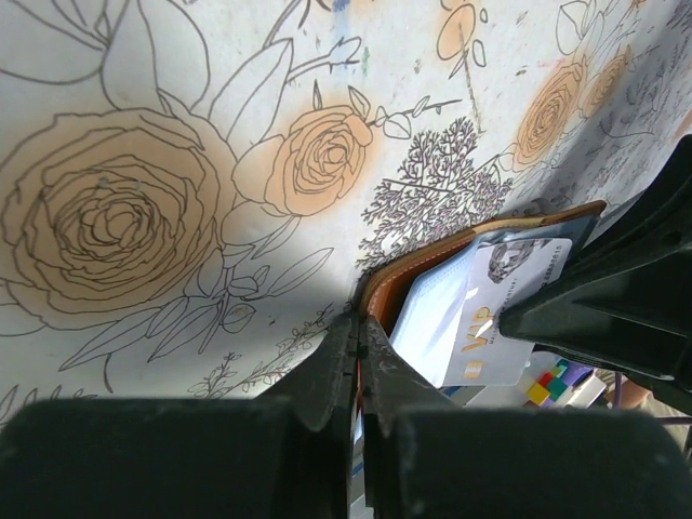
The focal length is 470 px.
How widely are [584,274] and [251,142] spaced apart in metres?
0.172

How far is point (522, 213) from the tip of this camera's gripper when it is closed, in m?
0.105

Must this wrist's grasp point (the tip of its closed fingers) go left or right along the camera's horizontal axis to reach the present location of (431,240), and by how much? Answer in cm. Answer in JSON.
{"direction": "right", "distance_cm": 2.5}

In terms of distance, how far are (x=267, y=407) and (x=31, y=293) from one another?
0.191 ft

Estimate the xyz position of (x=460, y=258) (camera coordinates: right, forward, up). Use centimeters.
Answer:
(4.1, 16.7, 0.0)

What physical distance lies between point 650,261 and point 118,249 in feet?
0.637

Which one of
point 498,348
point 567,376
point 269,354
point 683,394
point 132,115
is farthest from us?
point 567,376

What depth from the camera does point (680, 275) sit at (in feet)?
0.633

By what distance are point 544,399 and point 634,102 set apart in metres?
0.656

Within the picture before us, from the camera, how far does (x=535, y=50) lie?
0.131 meters

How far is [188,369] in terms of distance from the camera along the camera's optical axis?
0.111 m

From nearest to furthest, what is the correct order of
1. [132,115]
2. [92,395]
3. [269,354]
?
[132,115] < [92,395] < [269,354]

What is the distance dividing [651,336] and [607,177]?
0.110 m

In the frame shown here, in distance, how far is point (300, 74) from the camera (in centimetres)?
8.2

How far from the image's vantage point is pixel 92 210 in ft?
0.235

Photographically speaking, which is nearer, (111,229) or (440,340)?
(111,229)

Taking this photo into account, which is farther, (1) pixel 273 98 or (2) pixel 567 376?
(2) pixel 567 376

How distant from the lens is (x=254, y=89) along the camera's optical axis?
0.256 ft

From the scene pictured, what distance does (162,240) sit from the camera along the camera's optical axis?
0.274 feet

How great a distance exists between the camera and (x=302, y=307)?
12.8 centimetres

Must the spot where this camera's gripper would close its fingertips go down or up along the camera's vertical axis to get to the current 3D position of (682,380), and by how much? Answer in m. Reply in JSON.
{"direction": "down", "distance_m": 0.033}

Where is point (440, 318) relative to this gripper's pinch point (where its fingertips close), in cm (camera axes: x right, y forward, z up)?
(3.4, 3.2, -0.3)

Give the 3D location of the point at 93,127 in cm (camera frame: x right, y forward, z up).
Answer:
(-3.5, 6.5, 1.8)

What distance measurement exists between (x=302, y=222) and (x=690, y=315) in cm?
18.2

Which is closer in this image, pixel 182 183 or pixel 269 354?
pixel 182 183

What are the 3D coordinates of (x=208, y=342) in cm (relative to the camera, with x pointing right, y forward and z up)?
(-3.2, 10.9, -1.9)

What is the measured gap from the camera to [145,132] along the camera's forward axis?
0.229 feet
